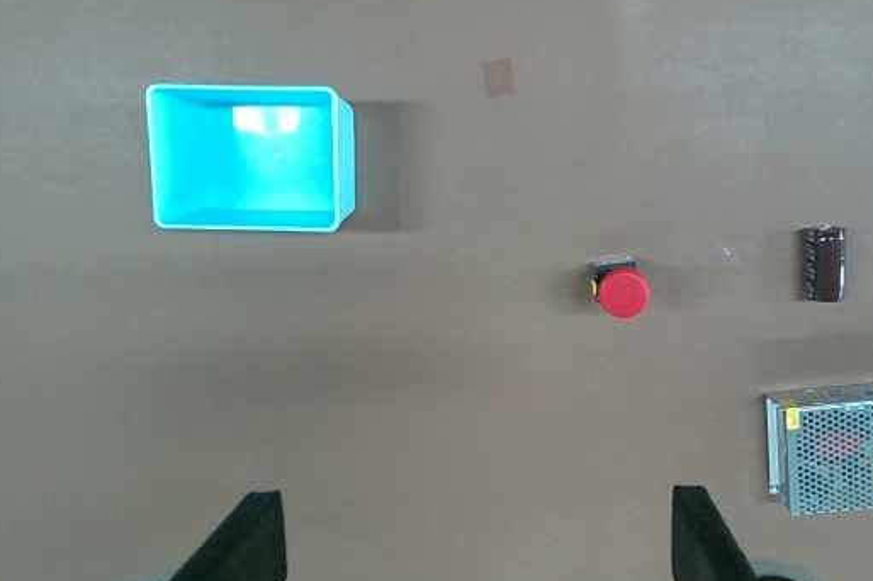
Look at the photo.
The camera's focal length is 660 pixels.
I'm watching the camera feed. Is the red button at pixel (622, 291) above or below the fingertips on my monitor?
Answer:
In the picture, the red button at pixel (622, 291) is above the fingertips.
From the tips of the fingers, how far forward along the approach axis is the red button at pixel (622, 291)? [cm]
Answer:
34.1 centimetres more.
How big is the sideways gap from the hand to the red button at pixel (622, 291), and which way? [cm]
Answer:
8.5 centimetres right, more or less.
